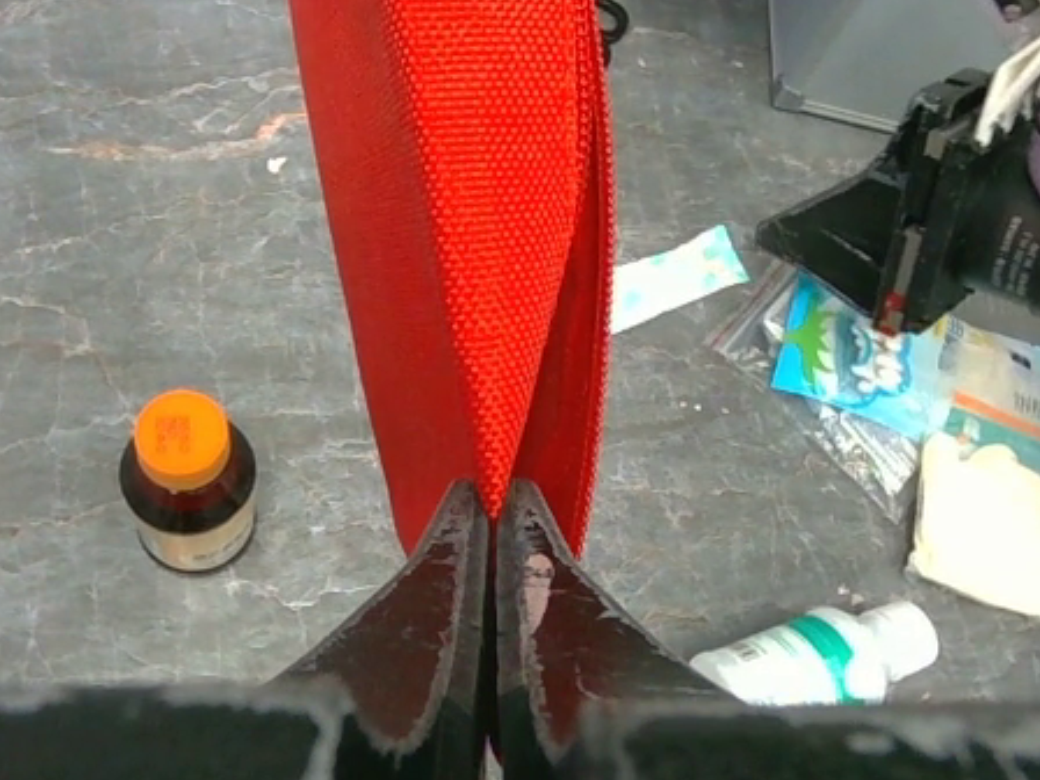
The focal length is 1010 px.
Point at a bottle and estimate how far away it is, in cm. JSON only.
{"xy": [186, 474], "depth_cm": 30.9}
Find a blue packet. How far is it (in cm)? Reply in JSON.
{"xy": [857, 370], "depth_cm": 47.9}
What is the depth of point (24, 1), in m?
0.49
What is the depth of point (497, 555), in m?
0.12
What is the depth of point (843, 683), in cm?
38.1
